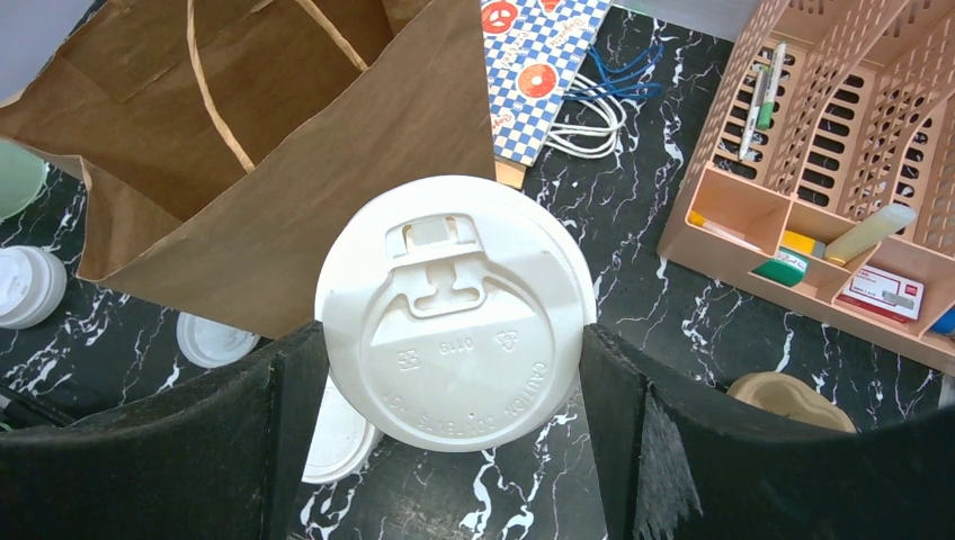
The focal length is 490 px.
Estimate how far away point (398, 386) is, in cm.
14.5
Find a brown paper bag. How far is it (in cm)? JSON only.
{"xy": [144, 151], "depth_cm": 31.2}
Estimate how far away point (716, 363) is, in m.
0.491
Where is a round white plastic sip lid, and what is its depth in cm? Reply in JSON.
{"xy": [455, 306], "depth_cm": 14.0}
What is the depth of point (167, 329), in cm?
52.4
